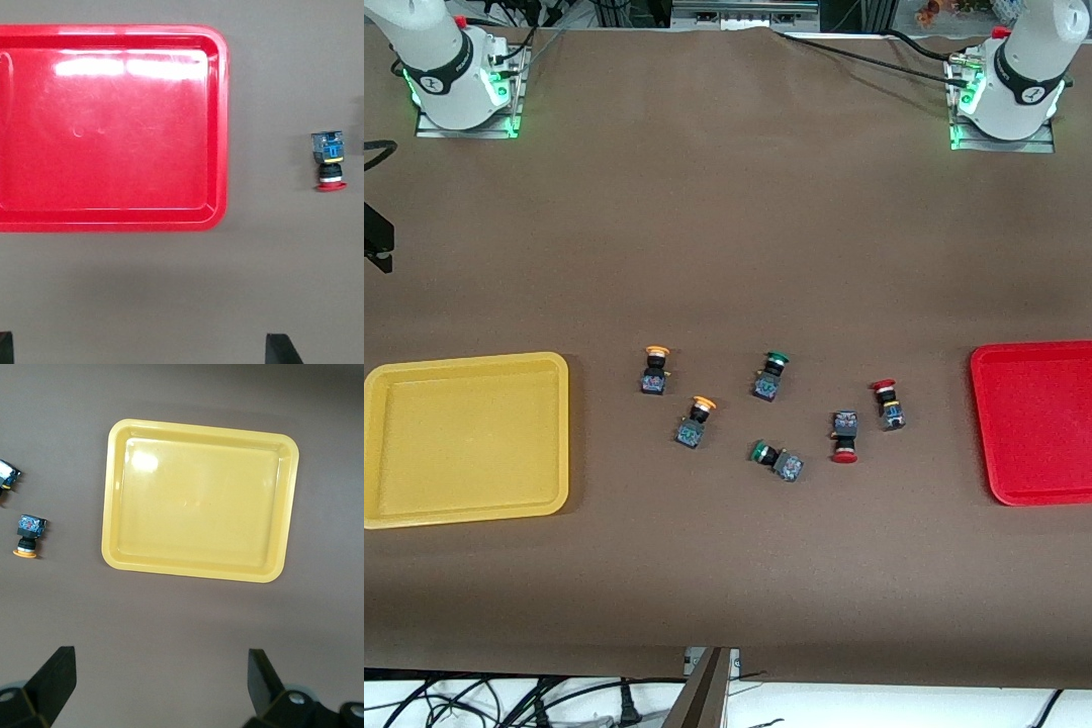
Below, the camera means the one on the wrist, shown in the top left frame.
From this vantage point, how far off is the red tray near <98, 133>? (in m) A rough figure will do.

Roughly 0.57m.

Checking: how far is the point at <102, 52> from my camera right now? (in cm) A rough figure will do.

56cm.

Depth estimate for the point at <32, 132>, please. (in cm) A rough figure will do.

57cm, roughly.

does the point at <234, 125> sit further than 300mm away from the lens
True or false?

True.

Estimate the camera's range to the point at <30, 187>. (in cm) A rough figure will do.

I'd say 58cm.

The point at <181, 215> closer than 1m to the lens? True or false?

True.

